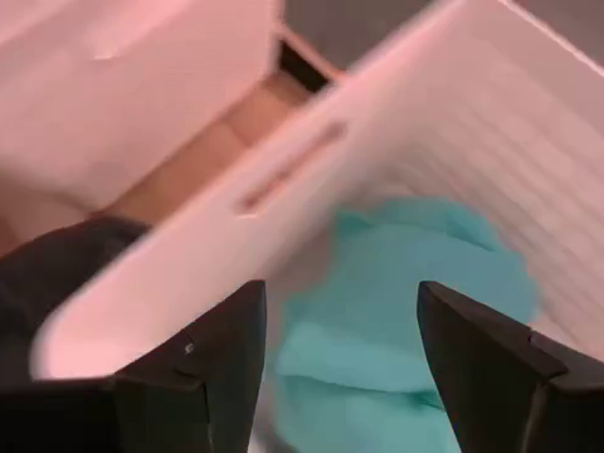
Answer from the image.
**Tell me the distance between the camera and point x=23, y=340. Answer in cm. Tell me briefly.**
I'd say 28.9 cm.

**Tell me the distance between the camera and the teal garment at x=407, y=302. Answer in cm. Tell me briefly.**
I'd say 28.6 cm.

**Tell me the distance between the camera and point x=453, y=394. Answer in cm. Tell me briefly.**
I'd say 8.7 cm.

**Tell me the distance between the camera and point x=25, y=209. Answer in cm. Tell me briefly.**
I'd say 41.3 cm.

